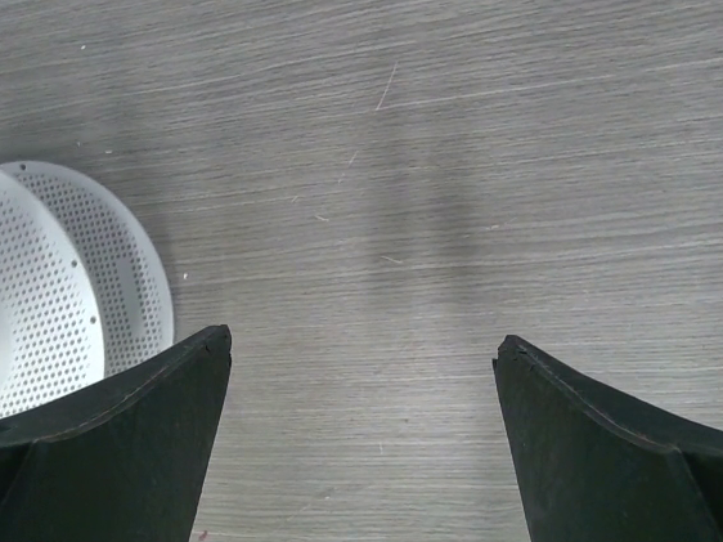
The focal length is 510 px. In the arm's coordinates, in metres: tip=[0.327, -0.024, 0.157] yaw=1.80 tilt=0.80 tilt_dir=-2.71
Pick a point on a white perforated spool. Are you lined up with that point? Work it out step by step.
White perforated spool: at (21, 271)
Spot straight below the gripper: (415, 291)
Offset right in the image: about -0.197 m
Offset up in the image: about 0.011 m
Image right, in the arm's axes = (cos(yaw), sin(yaw)) = (cos(1.80), sin(1.80)) = (-0.227, 0.974)
Image up, in the arm's axes = (-sin(yaw), cos(yaw)) = (-0.974, -0.227)
Move = offset right * image right + offset up * image up = -0.197 * (-0.227, 0.974) + 0.011 * (-0.974, -0.227) = (0.034, -0.194) m
Goal = tip + move = (0.327, -0.024) + (0.034, -0.194) = (0.361, -0.218) m
Distance to move = sqrt(0.034^2 + (-0.194)^2) = 0.197 m
Lined up (within 0.02 m)? 0.197 >= 0.02, so no
